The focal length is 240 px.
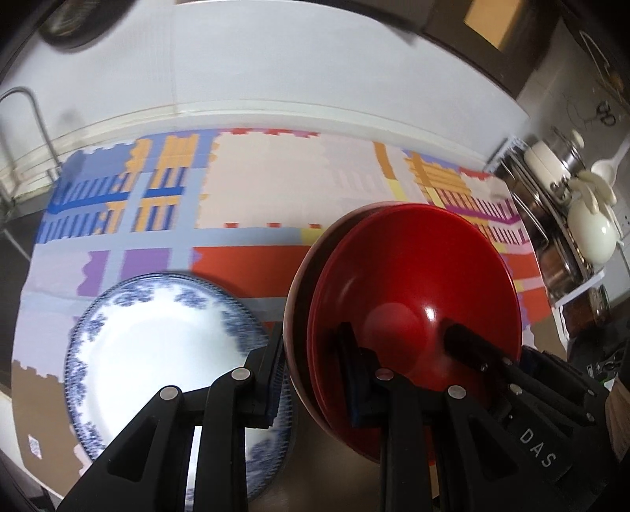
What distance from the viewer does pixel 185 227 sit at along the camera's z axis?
0.25 meters

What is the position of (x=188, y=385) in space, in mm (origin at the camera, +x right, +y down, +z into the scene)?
(-103, 98, 166)

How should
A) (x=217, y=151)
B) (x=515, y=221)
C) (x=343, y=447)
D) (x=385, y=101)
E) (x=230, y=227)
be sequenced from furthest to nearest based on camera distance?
1. (x=515, y=221)
2. (x=385, y=101)
3. (x=217, y=151)
4. (x=230, y=227)
5. (x=343, y=447)

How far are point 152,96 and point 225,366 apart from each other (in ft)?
1.35

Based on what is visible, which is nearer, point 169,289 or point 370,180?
point 169,289

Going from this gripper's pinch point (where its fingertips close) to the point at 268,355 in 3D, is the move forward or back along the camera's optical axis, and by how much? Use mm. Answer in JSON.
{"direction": "back", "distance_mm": 42}

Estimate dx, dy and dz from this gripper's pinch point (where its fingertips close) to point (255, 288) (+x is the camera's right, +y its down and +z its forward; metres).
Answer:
(-0.055, -0.015, 0.103)

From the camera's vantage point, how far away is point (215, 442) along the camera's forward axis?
1.85 inches

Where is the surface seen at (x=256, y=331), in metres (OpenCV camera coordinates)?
(-0.045, 0.051, 0.188)

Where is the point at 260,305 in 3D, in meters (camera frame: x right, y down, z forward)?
(-0.049, 0.036, 0.225)

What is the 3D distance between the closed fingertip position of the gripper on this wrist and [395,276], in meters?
0.06

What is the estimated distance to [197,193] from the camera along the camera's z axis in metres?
0.28

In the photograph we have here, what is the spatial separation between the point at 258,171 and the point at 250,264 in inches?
5.81

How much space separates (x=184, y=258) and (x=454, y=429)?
0.851ft

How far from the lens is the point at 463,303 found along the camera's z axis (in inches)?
5.32

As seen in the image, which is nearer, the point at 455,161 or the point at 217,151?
the point at 217,151

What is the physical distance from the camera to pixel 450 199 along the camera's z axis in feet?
1.30

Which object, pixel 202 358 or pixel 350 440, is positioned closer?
pixel 350 440

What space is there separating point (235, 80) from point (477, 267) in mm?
396

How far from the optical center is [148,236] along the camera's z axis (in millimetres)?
232

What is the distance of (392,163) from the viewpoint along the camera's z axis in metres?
0.40

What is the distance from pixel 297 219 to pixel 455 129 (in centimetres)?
42.9

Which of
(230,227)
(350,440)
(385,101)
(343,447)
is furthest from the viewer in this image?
(385,101)

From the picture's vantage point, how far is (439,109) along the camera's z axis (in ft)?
1.17

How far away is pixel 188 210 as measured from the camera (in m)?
0.26

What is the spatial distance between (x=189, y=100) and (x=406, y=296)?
1.359 feet

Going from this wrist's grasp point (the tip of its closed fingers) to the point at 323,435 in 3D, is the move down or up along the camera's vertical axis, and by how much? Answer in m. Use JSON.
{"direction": "down", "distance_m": 0.112}
